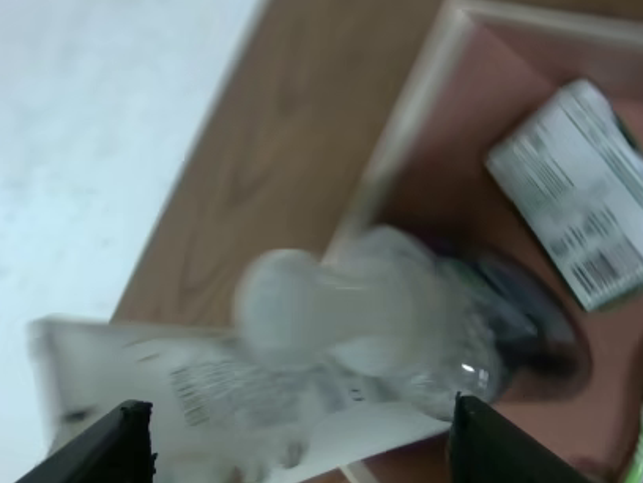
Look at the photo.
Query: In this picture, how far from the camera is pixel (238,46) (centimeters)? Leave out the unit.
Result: 47.5
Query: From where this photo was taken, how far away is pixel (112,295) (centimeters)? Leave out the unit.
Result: 58.0
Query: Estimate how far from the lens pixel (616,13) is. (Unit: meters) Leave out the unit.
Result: 0.256
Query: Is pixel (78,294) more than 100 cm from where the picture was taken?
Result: no
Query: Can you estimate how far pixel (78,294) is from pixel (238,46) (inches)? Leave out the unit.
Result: 12.5
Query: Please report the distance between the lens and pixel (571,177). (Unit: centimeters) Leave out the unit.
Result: 22.8
